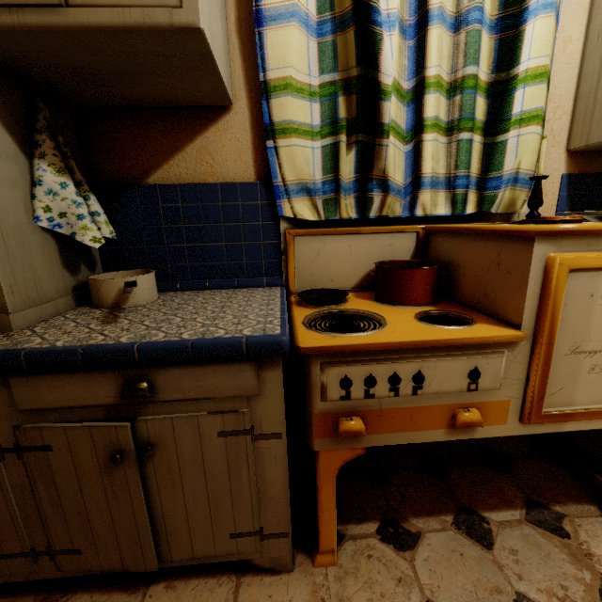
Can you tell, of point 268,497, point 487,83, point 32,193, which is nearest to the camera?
point 268,497

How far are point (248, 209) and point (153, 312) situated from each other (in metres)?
0.58

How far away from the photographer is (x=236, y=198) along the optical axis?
127 centimetres

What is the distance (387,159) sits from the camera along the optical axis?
1.16m

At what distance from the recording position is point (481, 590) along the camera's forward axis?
90 cm

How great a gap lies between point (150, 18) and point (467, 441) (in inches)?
77.9

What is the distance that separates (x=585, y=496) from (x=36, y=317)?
209 cm

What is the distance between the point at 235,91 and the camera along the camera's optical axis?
3.92 feet

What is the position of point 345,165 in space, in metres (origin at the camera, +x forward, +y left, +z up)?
(1.26, -0.19, 0.57)

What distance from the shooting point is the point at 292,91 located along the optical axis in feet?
3.73

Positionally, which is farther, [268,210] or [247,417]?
[268,210]

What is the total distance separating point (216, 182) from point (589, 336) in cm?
136

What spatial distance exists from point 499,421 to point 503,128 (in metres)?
1.11

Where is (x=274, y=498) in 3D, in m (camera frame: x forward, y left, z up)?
(0.89, 0.08, -0.58)

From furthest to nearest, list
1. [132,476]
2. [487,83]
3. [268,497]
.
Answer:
[487,83] > [268,497] > [132,476]

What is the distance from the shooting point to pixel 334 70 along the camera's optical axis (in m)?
1.18

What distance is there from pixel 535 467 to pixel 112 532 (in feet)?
5.40

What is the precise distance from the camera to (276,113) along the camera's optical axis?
115 centimetres

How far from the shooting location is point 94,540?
0.86 meters

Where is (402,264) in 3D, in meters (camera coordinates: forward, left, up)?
(1.32, -0.44, 0.16)

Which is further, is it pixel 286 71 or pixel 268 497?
pixel 286 71

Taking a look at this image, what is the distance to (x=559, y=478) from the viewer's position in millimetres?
1275

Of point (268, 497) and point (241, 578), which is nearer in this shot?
point (268, 497)
